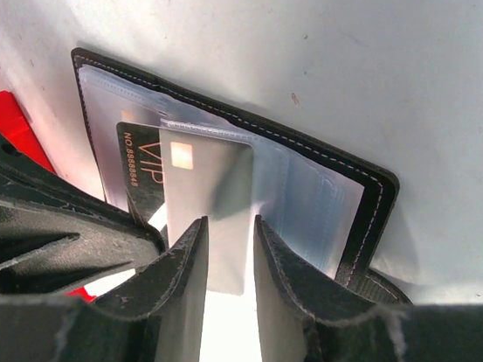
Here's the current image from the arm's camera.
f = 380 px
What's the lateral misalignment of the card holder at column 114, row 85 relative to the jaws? 0.049m left
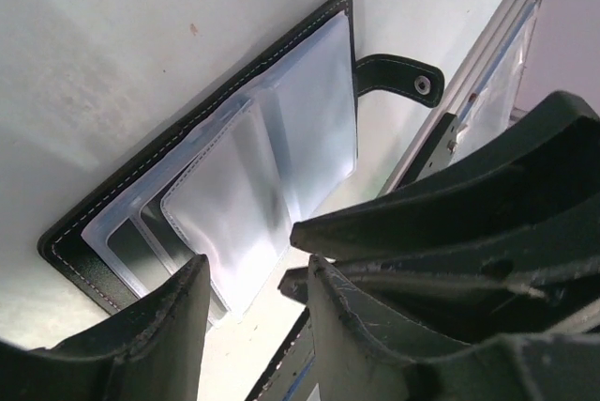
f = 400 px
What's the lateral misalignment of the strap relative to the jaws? 0.073m right
